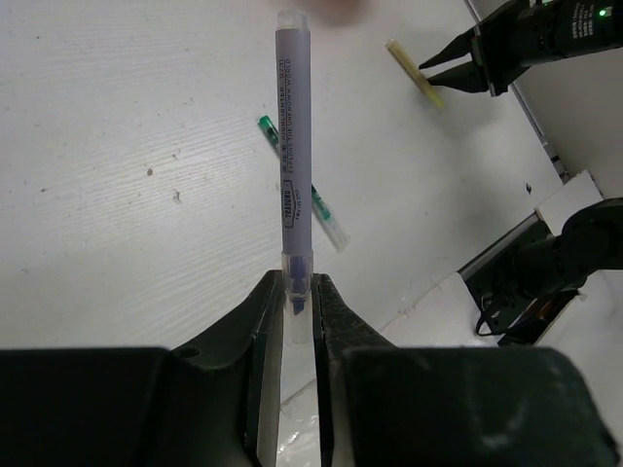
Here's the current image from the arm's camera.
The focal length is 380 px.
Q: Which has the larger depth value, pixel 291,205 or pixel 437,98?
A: Pixel 437,98 is further away.
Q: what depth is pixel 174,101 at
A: Its depth is about 0.320 meters.
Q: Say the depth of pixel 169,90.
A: Its depth is about 0.320 meters.
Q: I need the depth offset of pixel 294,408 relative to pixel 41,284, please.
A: The gap is 0.054 meters.
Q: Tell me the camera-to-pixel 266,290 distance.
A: Close to 0.119 meters.
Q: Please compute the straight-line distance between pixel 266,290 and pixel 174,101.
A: 0.262 meters or so.
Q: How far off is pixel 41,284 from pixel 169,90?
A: It's about 0.181 meters.
